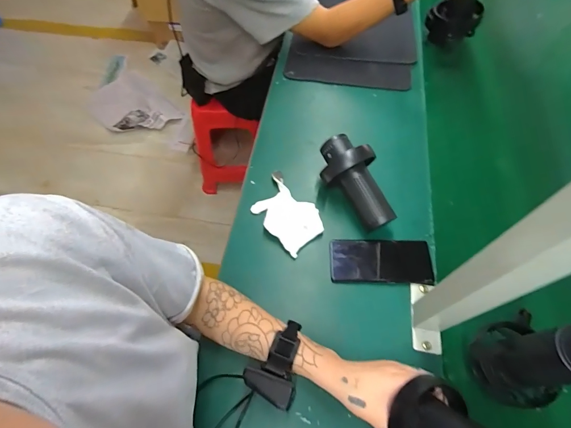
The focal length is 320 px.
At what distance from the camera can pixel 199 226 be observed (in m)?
1.397

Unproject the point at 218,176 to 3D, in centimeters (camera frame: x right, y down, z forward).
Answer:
(-27.4, -15.3, 133.2)

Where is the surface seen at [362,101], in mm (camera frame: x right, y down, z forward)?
(171, -251, 722)

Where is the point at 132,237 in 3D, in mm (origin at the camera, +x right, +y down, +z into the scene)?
(-155, 24, 328)

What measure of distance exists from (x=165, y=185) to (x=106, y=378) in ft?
4.488

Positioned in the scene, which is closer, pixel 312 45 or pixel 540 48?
pixel 312 45

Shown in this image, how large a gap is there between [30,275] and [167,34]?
1.951 m

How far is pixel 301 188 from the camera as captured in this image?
61.0 cm

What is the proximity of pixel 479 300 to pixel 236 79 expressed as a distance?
87.8 cm

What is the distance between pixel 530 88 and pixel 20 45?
2.494 m

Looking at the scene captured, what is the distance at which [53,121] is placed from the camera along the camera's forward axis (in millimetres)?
1673

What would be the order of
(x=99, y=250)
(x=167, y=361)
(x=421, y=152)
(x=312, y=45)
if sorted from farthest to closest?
(x=312, y=45) → (x=421, y=152) → (x=167, y=361) → (x=99, y=250)

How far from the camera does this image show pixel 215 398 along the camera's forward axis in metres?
0.439

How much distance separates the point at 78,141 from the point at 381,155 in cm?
152.8

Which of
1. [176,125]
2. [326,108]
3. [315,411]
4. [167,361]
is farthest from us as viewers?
[176,125]

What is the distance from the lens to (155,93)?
1697 mm

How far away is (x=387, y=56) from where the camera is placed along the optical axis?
2.522 ft

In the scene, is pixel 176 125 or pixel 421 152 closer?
pixel 421 152

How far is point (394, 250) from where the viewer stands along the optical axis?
53.7 centimetres

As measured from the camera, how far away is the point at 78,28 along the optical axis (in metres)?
1.929

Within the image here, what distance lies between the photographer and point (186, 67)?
1.061 meters

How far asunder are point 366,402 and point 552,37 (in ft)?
4.665
